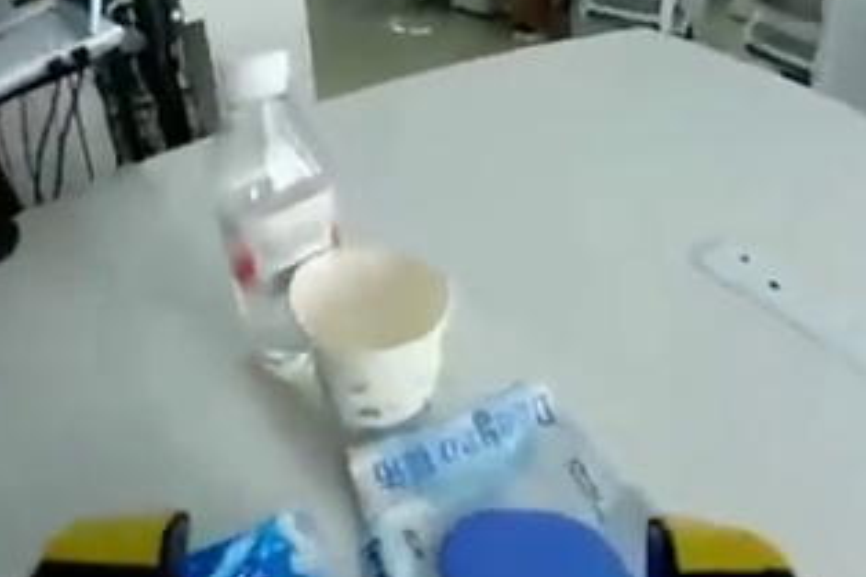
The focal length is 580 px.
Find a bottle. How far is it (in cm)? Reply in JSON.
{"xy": [277, 194], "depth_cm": 24.8}
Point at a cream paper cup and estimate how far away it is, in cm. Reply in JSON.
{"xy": [373, 307], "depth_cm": 25.0}
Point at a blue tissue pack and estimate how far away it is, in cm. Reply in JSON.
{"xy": [503, 570], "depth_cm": 21.2}
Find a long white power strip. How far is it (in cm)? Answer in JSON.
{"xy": [734, 266], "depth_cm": 38.3}
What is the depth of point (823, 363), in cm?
30.0
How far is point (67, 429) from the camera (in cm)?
28.5
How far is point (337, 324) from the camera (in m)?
0.240
